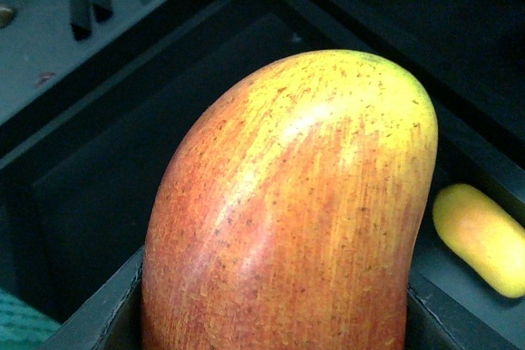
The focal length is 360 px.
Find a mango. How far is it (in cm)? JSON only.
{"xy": [289, 220], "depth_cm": 6.1}
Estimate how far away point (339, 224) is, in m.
0.062
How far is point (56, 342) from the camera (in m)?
0.065
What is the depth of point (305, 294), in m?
0.060
